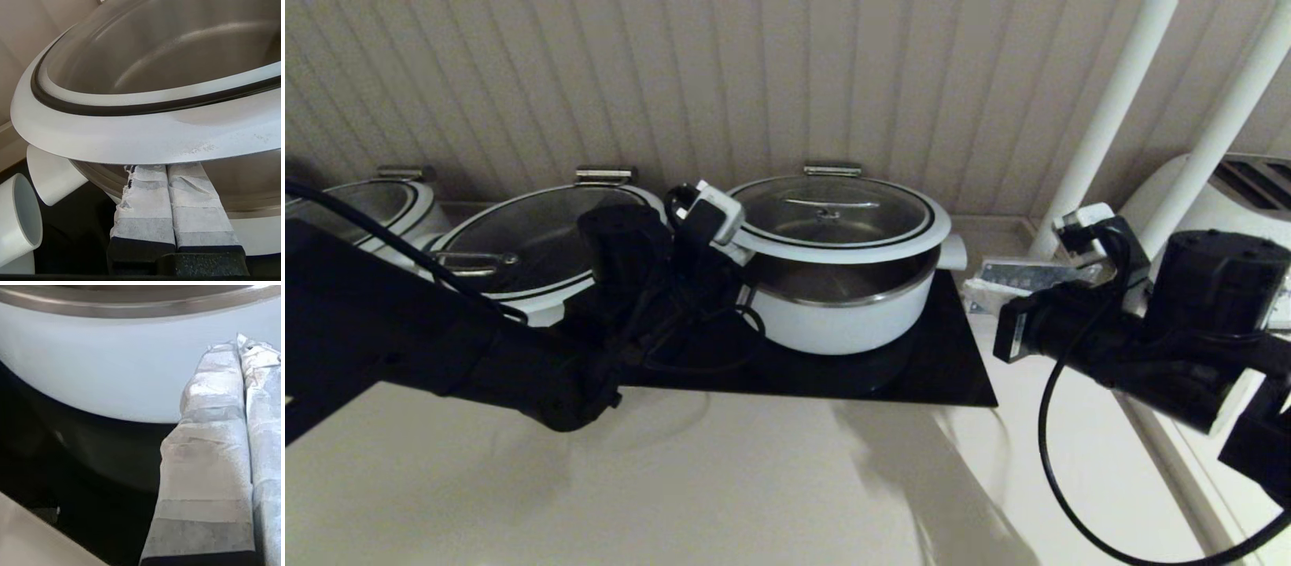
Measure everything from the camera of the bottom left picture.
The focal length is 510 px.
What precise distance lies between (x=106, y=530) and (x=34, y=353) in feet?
0.326

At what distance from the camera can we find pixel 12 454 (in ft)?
1.015

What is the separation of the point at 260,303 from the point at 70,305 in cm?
7.8

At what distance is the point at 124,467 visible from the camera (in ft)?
0.949

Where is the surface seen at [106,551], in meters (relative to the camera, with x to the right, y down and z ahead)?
(-0.017, 0.064, 0.269)

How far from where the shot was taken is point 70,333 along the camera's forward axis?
225 mm

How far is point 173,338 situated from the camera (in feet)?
0.710

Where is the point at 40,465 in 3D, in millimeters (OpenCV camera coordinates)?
(-57, 23, 301)

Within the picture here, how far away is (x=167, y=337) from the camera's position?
0.217m

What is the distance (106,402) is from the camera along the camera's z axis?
28.0 cm

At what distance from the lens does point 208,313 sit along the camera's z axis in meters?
0.202

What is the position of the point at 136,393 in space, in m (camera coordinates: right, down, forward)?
(-0.002, -0.017, 0.263)

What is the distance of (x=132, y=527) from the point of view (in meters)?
0.272

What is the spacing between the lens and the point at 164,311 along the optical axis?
0.200 m
